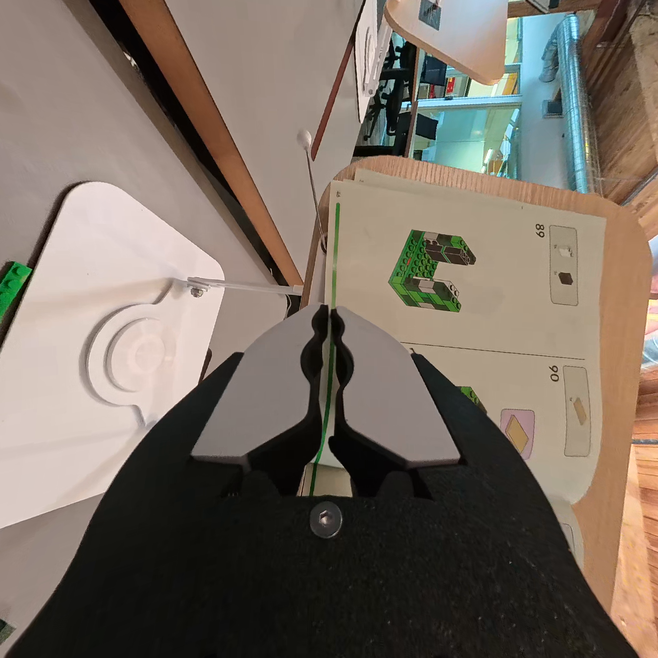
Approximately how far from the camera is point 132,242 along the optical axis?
21.4 centimetres

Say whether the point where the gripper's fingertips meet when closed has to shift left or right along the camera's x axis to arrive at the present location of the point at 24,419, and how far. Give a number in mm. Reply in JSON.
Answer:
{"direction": "left", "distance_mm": 186}

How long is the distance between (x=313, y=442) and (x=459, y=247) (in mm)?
156

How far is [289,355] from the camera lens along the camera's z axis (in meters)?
0.093

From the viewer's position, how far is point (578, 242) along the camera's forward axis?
186 mm

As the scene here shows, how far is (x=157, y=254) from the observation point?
0.237m

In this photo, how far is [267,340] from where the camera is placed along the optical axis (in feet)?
0.329

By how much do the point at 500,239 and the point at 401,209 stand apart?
6.8 cm

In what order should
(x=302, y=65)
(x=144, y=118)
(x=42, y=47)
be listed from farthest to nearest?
(x=302, y=65)
(x=144, y=118)
(x=42, y=47)

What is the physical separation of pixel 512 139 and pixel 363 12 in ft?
19.628

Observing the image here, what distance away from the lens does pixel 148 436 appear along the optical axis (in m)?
0.068

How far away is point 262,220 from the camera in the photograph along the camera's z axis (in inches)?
13.02

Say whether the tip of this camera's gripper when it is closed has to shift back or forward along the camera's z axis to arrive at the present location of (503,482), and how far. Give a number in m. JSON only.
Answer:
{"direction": "back", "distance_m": 0.084}

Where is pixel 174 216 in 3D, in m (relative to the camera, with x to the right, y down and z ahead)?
(-0.140, -0.103, 0.251)

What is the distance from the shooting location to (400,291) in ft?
0.533

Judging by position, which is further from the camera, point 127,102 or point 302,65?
point 302,65

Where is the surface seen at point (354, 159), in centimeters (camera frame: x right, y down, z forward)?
(24.9, -165.9, 269.7)

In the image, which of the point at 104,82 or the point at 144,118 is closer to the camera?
the point at 104,82

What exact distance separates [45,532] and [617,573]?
14.102 feet

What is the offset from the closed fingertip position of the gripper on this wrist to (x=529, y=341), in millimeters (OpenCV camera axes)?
(124, 18, 27)

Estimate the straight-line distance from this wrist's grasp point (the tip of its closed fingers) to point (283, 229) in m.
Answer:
0.254

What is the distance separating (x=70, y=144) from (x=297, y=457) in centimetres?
23.3

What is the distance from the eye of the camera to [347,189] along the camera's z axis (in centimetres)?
17.0

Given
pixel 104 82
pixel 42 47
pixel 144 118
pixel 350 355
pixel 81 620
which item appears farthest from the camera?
pixel 144 118

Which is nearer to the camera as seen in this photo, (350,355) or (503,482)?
(503,482)

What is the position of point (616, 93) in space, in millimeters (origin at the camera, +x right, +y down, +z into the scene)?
(4202, -3445, 4037)

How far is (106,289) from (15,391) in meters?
0.079
